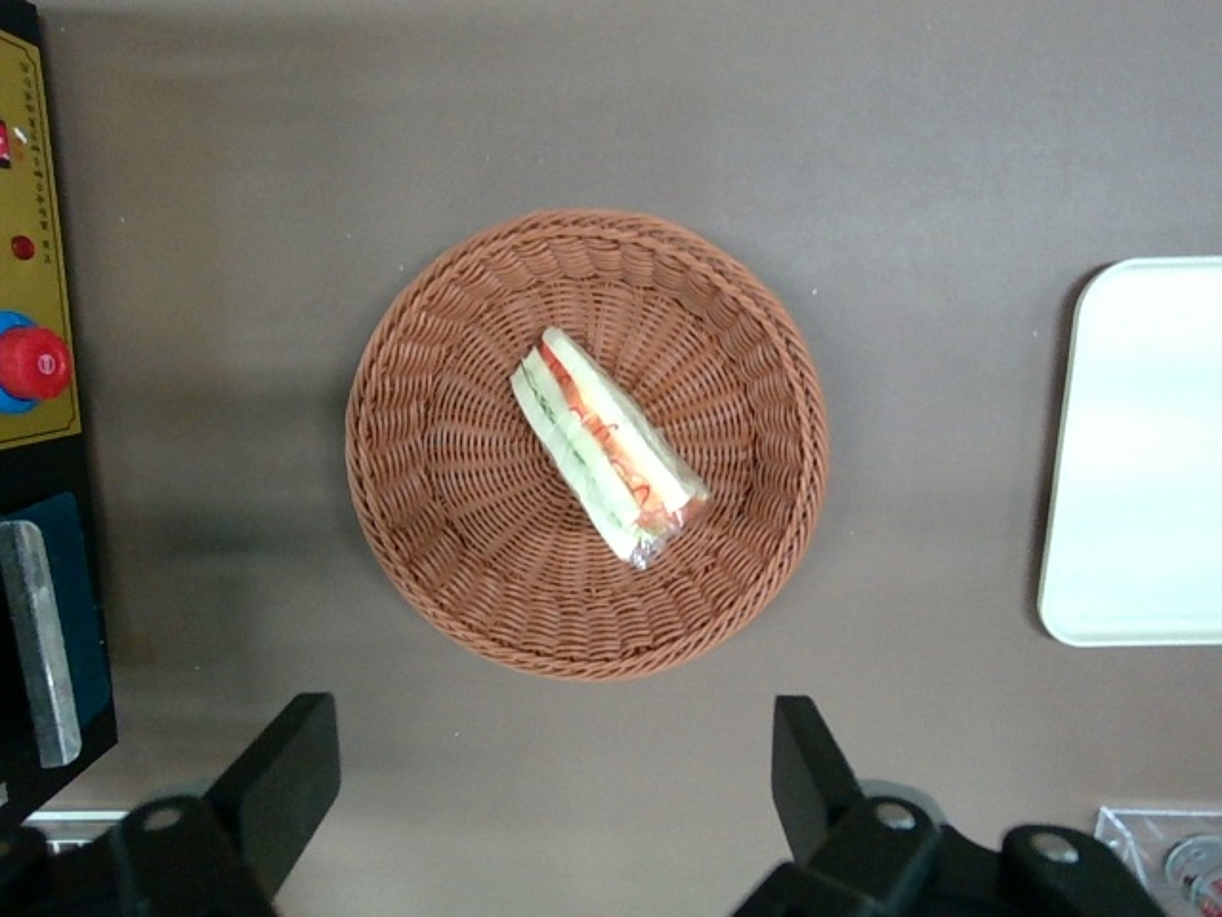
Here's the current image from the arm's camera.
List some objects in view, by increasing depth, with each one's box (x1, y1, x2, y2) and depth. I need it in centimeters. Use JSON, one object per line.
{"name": "wrapped sandwich", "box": [512, 329, 708, 569], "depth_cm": 39.0}
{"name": "black yellow control box", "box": [0, 0, 116, 827], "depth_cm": 43.0}
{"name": "brown wicker basket", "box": [348, 210, 829, 680], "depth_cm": 50.1}
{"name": "white tray", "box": [1039, 258, 1222, 646], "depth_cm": 51.5}

